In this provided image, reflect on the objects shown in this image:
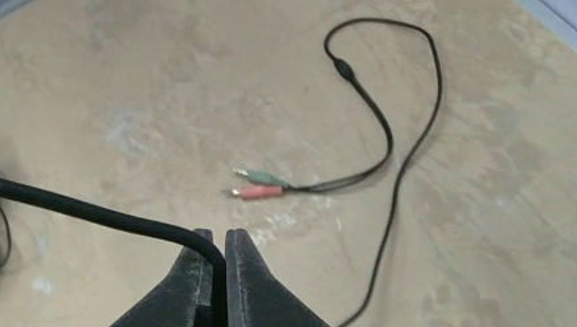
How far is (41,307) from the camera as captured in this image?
42.9 centimetres

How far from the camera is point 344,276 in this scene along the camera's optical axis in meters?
0.408

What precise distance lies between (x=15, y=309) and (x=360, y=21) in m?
0.377

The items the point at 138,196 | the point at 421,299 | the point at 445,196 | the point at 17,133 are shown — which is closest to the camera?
the point at 421,299

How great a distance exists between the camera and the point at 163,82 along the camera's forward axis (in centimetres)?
52.0

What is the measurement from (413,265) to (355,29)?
0.716 feet

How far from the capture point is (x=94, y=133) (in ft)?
1.651

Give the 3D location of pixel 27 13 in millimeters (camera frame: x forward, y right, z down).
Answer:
(599, -284, -163)

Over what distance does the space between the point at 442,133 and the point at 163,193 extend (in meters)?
0.224

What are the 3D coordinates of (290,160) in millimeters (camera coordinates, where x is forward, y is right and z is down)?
(460, 0, -2)

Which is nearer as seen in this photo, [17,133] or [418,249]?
[418,249]

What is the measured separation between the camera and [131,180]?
47.3 centimetres

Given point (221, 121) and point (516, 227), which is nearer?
point (516, 227)

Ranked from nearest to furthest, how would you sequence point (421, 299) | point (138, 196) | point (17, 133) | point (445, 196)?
point (421, 299) → point (445, 196) → point (138, 196) → point (17, 133)

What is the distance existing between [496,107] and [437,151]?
0.058 m

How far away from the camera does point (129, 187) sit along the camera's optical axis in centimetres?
47.1

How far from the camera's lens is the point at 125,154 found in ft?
1.600

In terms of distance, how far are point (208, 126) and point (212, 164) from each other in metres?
0.039

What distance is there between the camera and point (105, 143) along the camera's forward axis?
1.627ft

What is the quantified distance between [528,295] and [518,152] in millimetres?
106

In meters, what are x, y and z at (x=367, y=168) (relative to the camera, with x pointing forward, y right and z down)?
(0.446, 0.058, 0.004)

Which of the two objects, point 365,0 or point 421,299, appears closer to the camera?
point 421,299

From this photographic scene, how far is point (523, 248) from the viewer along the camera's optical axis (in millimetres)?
401
